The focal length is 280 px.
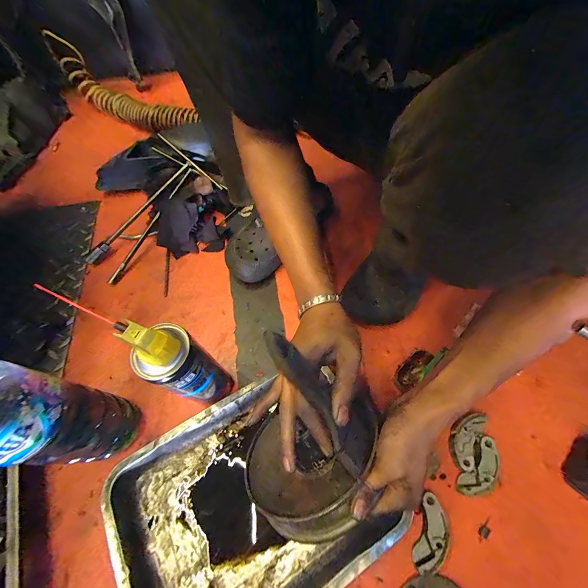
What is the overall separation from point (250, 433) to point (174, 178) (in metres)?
0.534

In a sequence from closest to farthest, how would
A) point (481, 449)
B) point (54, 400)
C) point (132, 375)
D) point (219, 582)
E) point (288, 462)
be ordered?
point (288, 462), point (54, 400), point (219, 582), point (481, 449), point (132, 375)

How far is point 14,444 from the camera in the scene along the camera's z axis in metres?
0.248

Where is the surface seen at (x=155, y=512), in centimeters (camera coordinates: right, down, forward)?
(-18.7, 29.5, 37.7)

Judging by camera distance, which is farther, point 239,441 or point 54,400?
point 239,441

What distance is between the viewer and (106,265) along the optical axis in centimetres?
57.9

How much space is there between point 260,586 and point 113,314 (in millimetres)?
475

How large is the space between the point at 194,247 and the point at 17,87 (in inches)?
29.29

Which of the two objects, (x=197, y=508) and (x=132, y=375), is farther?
(x=132, y=375)

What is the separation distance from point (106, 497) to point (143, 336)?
0.263 metres

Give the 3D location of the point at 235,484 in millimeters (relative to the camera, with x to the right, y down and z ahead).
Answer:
(-84, 275, 404)

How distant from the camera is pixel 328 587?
0.315m

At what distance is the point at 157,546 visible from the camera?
0.359 meters

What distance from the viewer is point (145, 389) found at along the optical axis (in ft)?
1.538

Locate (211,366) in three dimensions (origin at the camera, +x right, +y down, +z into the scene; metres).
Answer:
(-0.141, 0.123, 0.479)

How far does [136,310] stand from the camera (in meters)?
0.543

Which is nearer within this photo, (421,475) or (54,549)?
(421,475)

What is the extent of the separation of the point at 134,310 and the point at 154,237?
0.509ft

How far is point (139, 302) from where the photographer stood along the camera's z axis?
551mm

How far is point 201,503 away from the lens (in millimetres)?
389

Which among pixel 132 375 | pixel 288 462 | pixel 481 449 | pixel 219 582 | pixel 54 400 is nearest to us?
pixel 288 462

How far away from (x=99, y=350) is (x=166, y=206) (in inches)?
12.28

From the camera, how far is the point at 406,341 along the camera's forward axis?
51.3 cm
